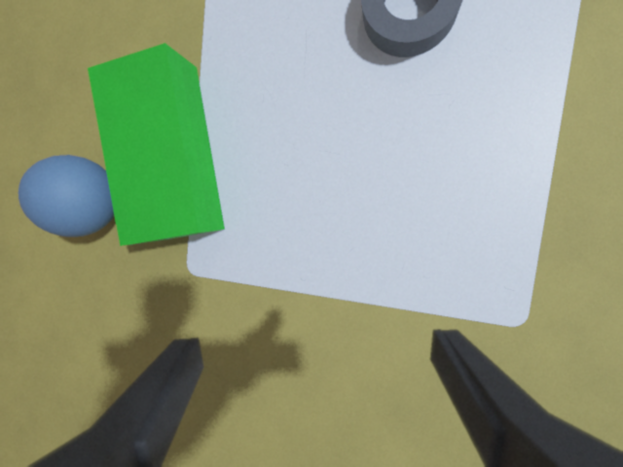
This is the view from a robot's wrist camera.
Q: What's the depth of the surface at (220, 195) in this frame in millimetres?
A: 237 mm
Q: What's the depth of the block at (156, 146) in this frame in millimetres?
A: 206 mm
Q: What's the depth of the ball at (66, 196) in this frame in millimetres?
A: 207 mm
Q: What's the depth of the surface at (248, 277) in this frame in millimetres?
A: 237 mm
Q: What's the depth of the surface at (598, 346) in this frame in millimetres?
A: 194 mm
